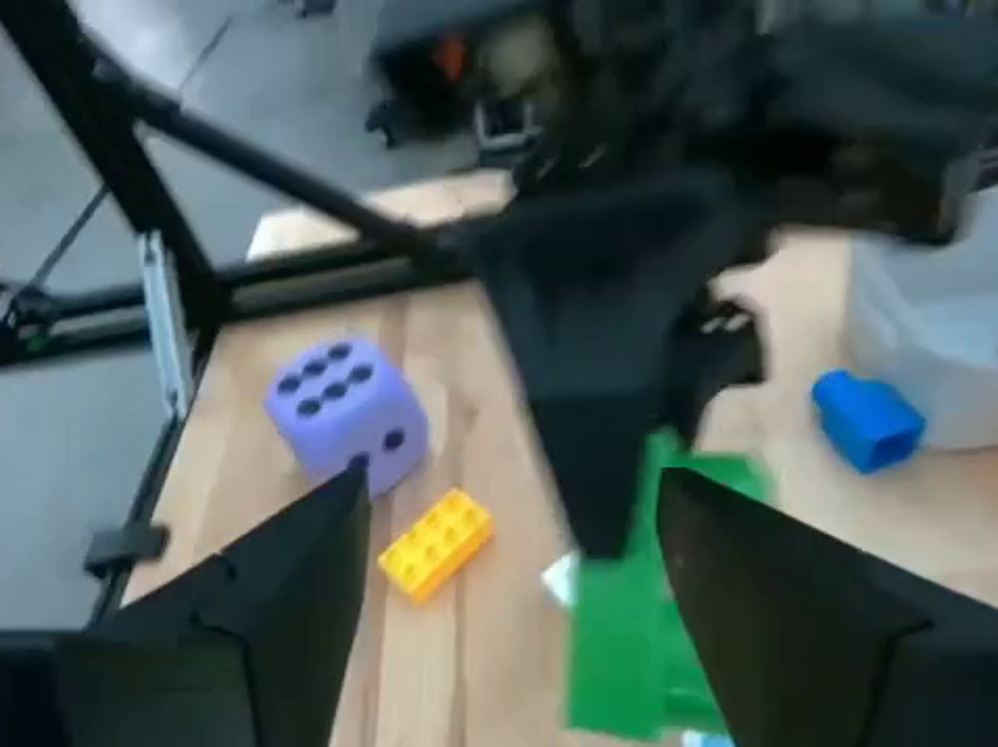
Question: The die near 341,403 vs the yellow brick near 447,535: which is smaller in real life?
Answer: The yellow brick

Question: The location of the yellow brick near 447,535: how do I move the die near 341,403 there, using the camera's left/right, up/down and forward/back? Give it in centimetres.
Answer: Right by 6.4 cm / down by 7.6 cm / back by 1.3 cm

